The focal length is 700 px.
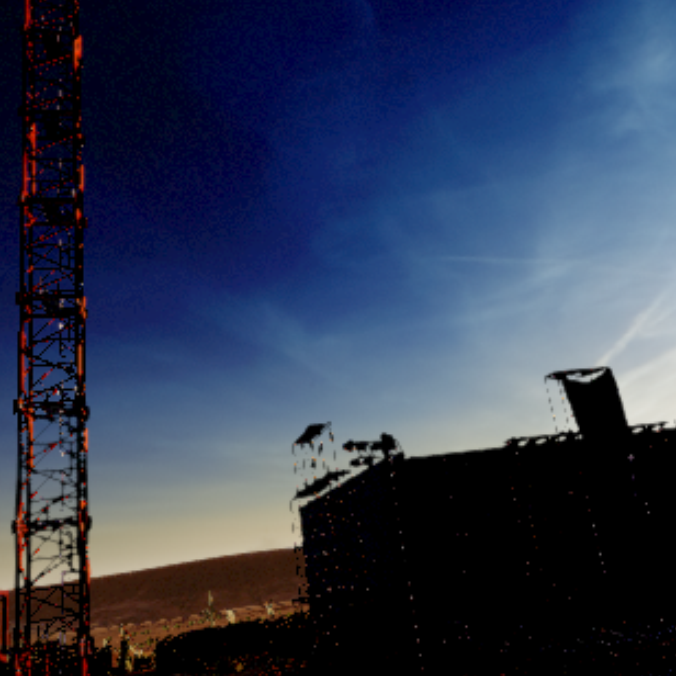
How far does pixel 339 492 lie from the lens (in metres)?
49.6

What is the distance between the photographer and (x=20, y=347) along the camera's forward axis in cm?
3189

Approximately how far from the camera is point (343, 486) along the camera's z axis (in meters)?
50.8

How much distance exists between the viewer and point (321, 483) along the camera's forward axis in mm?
51911
